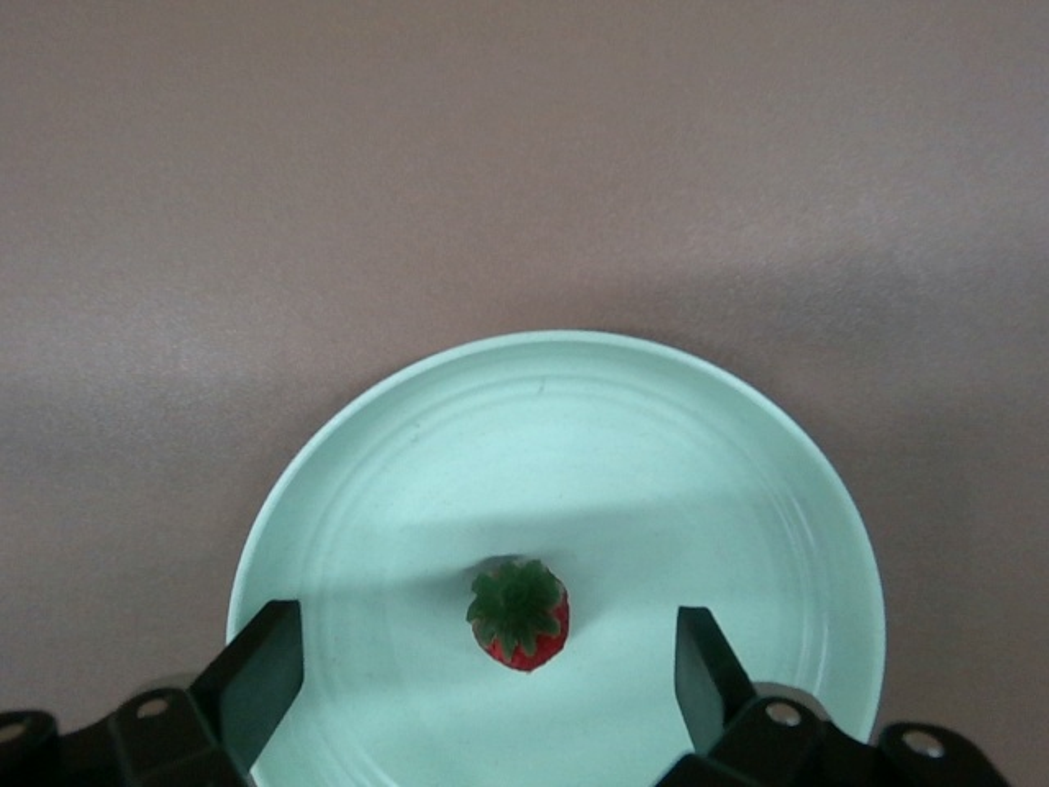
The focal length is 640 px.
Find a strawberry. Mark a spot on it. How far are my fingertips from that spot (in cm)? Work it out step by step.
Where the fingertips would meet: at (489, 640), depth ≈ 16.4 cm
Strawberry: at (518, 610), depth ≈ 18.6 cm
Ahead = object depth - fingertip depth = 18.6 - 16.4 = 2.2 cm
Right of the fingertips ≈ 0.7 cm
Down from the fingertips ≈ 0.0 cm
Straight-line distance = sqrt(ahead^2 + right^2 + down^2) = sqrt(2.2^2 + 0.7^2 + 0.0^2) = 2.3 cm
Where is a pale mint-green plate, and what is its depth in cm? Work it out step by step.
Pixel: (610, 458)
Edges: (243, 559), (872, 559)
Apparent size = 872 - 243 = 629 px
Real size ≈ 18.5 cm
Distance from the camera = focal length * real size / apparent size = 640 * 18.5 / 629 = 18.8 cm
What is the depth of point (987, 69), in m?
0.203
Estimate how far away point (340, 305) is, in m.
0.204
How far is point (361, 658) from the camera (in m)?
0.209
